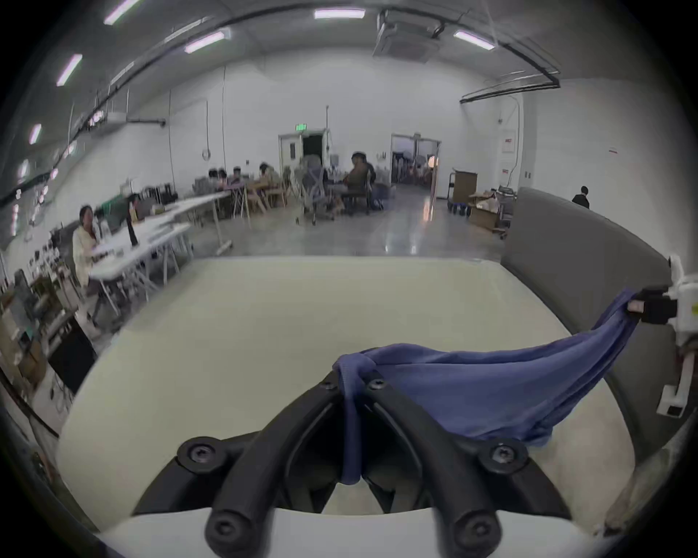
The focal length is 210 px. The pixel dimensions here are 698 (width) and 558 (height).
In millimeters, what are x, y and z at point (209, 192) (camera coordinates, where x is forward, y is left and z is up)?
(3361, 2842, 1775)

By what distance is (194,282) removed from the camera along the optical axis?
86.4 cm

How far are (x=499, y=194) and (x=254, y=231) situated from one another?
4.804 m

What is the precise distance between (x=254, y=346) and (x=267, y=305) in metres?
0.205

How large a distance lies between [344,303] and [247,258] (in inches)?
27.58

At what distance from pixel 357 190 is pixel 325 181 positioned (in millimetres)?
841

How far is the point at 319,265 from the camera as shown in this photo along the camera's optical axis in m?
1.025

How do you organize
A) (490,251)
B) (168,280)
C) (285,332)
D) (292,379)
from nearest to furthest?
(292,379) < (285,332) < (168,280) < (490,251)

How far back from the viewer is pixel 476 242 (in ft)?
9.901

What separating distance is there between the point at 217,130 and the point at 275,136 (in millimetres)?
2088

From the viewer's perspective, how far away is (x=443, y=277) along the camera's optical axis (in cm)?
94.0

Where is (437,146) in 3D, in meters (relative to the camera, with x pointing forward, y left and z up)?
(5.455, -2.858, 4.358)

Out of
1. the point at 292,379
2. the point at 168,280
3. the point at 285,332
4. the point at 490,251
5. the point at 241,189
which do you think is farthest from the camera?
the point at 241,189

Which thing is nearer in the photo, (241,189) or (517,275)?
(517,275)

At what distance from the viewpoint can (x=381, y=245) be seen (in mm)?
2681

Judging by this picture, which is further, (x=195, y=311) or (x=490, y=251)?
(x=490, y=251)

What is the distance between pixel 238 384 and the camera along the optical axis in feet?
1.456

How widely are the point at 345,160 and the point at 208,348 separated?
21.113ft

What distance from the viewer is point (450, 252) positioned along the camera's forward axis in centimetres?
260.3

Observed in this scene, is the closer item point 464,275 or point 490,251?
point 464,275

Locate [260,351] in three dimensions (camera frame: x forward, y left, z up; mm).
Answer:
(548, 262, -212)

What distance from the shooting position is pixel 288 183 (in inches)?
198.49

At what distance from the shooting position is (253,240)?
2779mm
